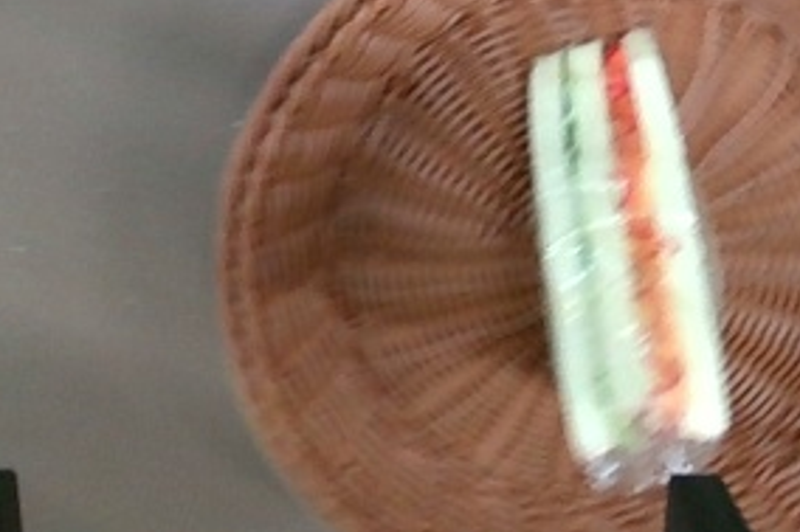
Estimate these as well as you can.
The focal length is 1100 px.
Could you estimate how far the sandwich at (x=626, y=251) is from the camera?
Around 35.6 centimeters
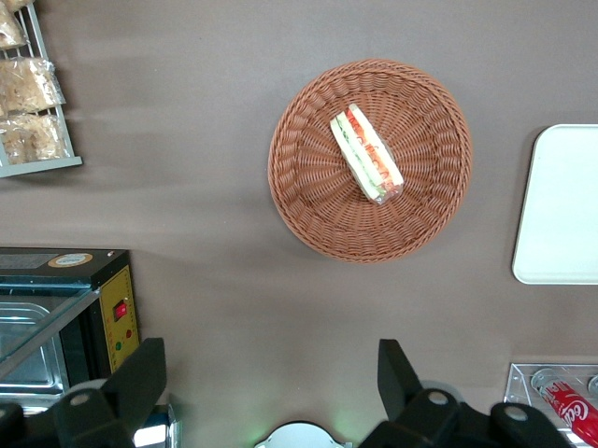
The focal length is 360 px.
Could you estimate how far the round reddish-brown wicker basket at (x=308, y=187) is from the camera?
Around 57.7 centimeters
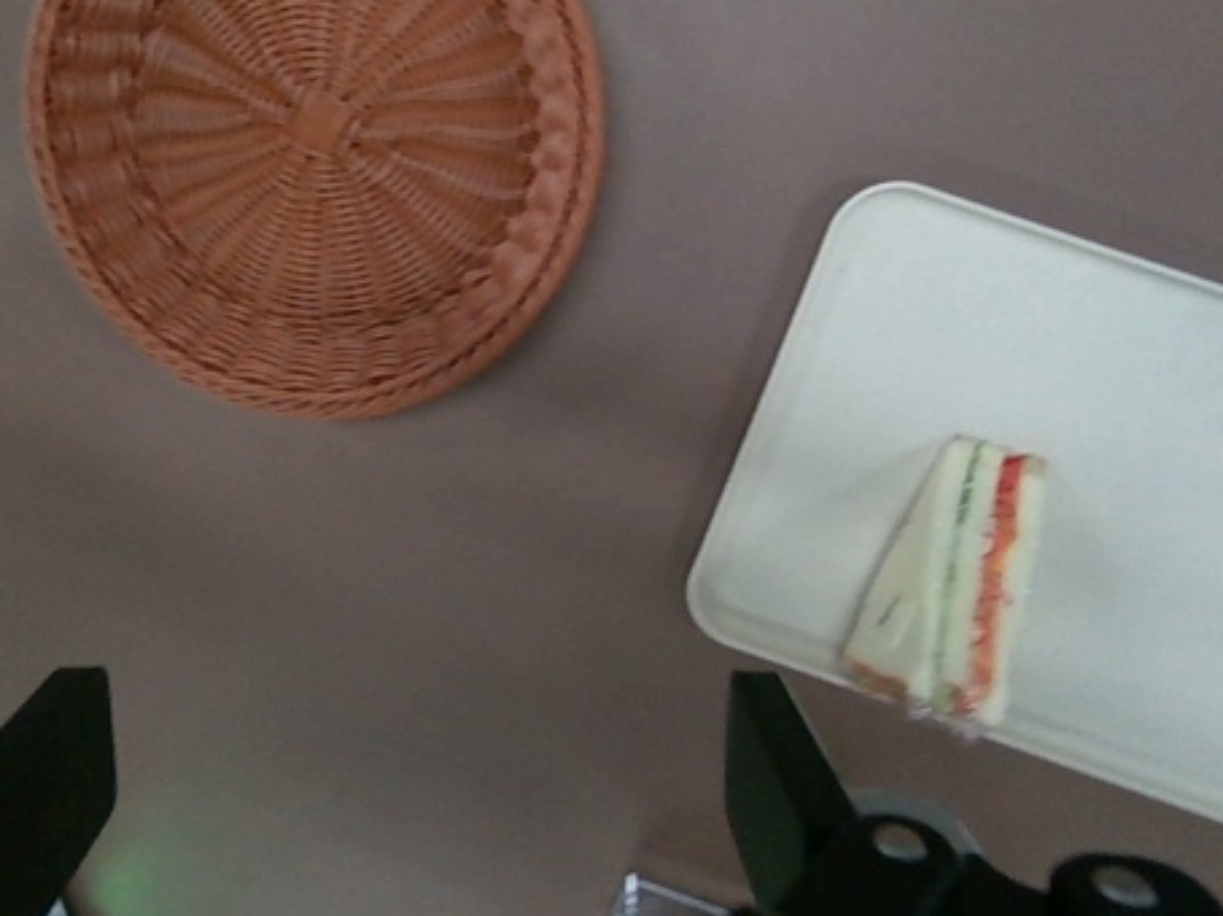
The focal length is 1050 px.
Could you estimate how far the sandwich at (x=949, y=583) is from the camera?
Around 49.8 centimeters
